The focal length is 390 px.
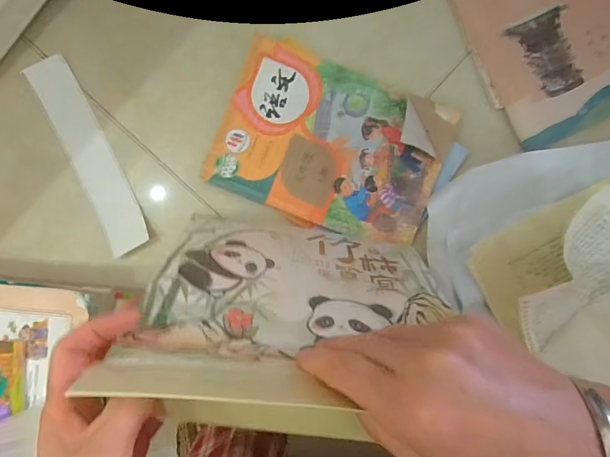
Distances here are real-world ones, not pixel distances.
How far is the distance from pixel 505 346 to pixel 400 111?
34.5 centimetres

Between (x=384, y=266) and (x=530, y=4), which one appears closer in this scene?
(x=384, y=266)

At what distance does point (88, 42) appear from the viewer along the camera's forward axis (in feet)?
1.540

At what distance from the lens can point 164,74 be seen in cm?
48.1

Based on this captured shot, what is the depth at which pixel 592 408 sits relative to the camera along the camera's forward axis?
0.169 meters

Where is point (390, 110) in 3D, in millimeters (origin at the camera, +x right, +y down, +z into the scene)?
(100, -139, 472)

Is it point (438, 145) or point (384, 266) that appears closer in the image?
point (384, 266)

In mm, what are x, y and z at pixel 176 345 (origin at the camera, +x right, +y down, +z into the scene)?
(-79, 72, 239)

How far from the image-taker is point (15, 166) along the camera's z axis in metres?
0.475

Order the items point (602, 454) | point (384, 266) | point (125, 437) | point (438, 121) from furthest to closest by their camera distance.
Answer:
point (438, 121), point (384, 266), point (125, 437), point (602, 454)

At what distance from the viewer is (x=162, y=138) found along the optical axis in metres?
0.481

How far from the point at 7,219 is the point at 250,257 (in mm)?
352

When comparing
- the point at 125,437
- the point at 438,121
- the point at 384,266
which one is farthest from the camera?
the point at 438,121

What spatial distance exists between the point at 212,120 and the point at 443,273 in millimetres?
334

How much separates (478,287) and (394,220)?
0.121m

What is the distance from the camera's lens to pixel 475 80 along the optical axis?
0.479 meters

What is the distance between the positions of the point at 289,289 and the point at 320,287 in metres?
0.029

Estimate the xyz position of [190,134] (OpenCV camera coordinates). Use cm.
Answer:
(-14.2, -11.6, 48.3)

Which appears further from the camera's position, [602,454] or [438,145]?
[438,145]

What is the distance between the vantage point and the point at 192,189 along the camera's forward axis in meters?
0.477

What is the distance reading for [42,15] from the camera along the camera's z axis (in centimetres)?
46.5

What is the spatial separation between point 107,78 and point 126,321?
35.7 cm

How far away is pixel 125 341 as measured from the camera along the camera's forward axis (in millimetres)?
237
